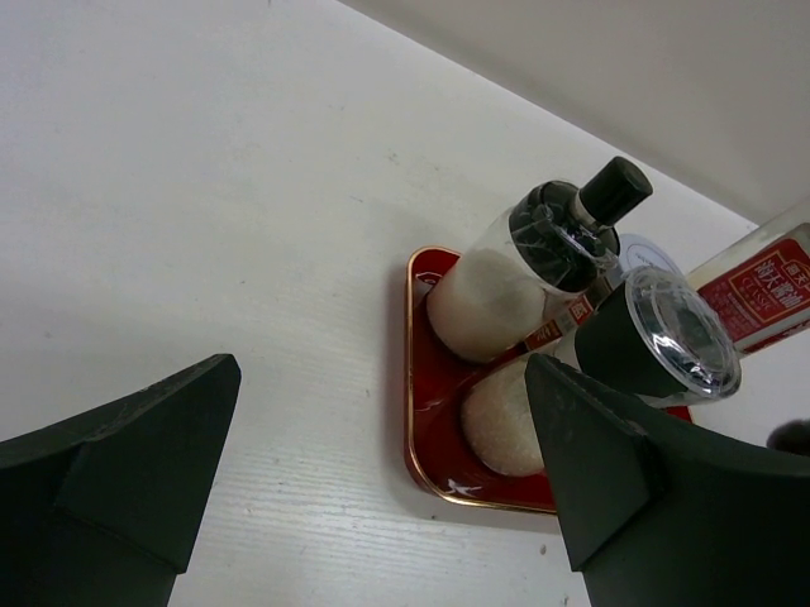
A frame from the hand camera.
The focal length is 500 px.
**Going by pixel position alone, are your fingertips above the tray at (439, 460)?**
Yes.

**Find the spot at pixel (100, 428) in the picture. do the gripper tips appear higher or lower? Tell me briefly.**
In the picture, the gripper tips appear higher than the spot at pixel (100, 428).

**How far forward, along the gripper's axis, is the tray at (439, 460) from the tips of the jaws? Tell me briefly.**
Estimated 3 cm.

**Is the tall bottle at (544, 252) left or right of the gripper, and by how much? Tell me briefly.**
Maybe 8 cm right.

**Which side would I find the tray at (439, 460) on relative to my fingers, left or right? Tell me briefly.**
Going by the photo, right.

